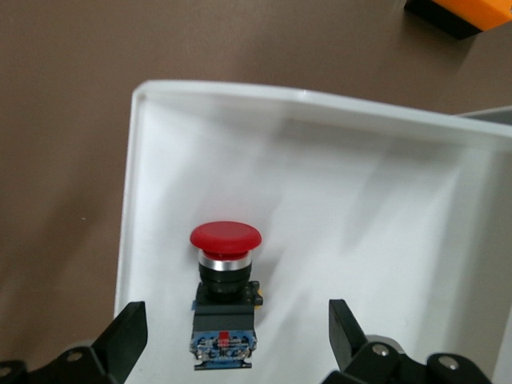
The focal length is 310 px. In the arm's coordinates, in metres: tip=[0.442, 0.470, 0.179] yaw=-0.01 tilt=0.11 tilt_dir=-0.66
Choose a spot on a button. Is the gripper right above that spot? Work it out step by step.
Button: at (226, 280)
Where the gripper would land: (237, 305)
Offset right in the picture ≈ -0.005 m
Offset up in the picture ≈ 0.014 m
Picture right, in the arm's axes = (cos(yaw), sin(yaw)) = (cos(-0.01), sin(-0.01)) = (1.000, -0.010)
Picture up, in the arm's axes = (-sin(yaw), cos(yaw)) = (0.010, 1.000)
Move = offset right · picture right + offset up · picture up = -0.005 · (1.000, -0.010) + 0.014 · (0.010, 1.000) = (-0.005, 0.014) m
Goal = tip + move = (0.442, 0.470) + (-0.005, 0.014) = (0.437, 0.484) m
Distance to move = √((-0.005)² + 0.014²) = 0.015 m
Lined up (within 0.02 m)? 0.015 < 0.02, so yes
